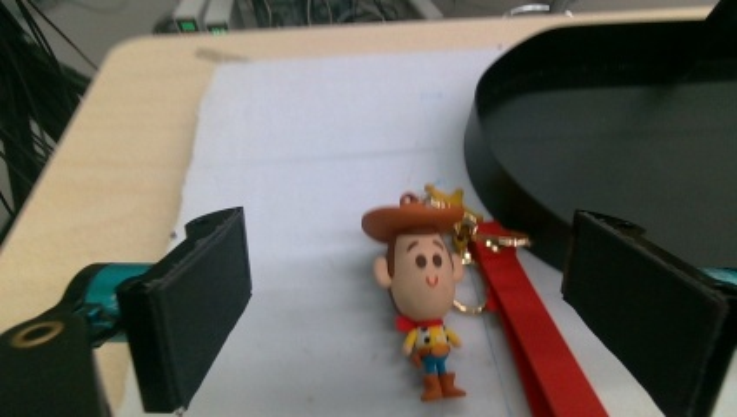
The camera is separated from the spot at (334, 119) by 21.7 cm.
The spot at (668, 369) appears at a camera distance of 6.6 cm.
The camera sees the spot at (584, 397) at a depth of 12.0 cm.
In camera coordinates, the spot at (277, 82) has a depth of 23.7 cm.
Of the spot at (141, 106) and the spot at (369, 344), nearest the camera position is the spot at (369, 344).
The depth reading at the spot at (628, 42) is 22.4 cm.
